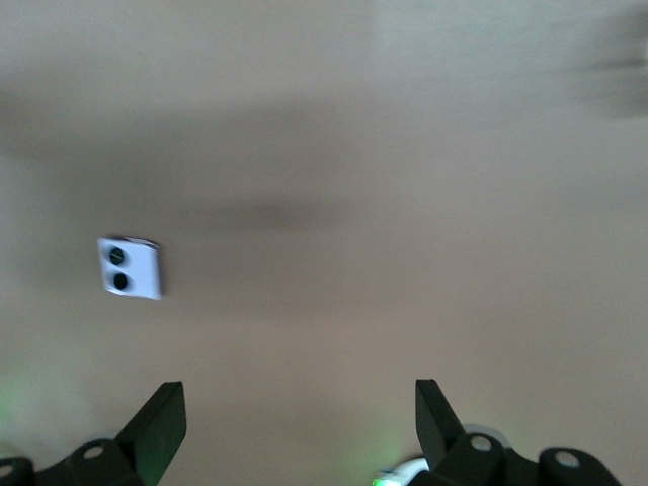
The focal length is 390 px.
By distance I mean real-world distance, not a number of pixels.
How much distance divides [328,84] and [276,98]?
60 mm

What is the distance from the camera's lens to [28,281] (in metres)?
0.590

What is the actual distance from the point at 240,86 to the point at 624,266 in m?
0.502

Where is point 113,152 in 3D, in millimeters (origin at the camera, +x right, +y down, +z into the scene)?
(-267, -116, 488)

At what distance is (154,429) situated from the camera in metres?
0.122

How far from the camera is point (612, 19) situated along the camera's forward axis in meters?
0.372

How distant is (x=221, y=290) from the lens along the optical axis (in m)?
0.555

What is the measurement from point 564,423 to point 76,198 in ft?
2.515

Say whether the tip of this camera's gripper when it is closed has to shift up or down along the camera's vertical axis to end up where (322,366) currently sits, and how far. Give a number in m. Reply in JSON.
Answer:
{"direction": "down", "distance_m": 0.123}

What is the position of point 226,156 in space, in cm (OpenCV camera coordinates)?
(-12.1, -10.7, 47.4)

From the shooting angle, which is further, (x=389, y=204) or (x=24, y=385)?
(x=24, y=385)

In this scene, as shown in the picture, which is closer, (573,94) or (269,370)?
(573,94)

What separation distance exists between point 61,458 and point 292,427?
1.618 ft

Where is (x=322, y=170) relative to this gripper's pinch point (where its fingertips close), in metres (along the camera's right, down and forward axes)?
(0.006, -0.148, 0.303)

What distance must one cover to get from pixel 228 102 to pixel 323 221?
178mm

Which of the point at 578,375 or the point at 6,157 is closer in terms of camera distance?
the point at 6,157

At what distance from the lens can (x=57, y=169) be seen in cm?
50.7

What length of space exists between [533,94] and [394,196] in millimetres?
179

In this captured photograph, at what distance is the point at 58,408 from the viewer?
704mm

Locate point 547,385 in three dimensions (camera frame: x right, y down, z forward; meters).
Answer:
(0.315, 0.201, 0.554)

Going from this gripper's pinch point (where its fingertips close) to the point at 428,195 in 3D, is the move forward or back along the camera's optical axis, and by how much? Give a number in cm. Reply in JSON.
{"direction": "forward", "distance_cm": 30.0}

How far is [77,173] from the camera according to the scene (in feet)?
1.662

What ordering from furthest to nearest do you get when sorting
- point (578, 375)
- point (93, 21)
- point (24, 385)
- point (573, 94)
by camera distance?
point (24, 385), point (578, 375), point (93, 21), point (573, 94)

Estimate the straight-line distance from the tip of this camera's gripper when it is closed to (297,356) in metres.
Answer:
0.439

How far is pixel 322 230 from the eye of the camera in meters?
0.498

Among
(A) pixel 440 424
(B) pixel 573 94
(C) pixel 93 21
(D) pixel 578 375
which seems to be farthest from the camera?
(D) pixel 578 375

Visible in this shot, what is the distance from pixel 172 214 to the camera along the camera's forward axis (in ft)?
1.689
